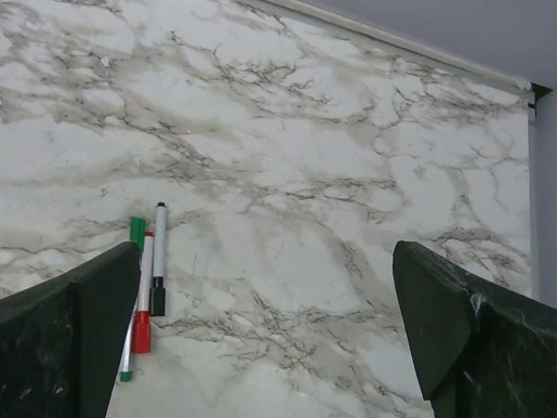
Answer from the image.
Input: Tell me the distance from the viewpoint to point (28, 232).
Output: ~37.9 centimetres
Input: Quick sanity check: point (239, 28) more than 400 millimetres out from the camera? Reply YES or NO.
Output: YES
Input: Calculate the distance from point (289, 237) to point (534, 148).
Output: ~37.1 centimetres
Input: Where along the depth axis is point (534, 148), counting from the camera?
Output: ~55.4 centimetres
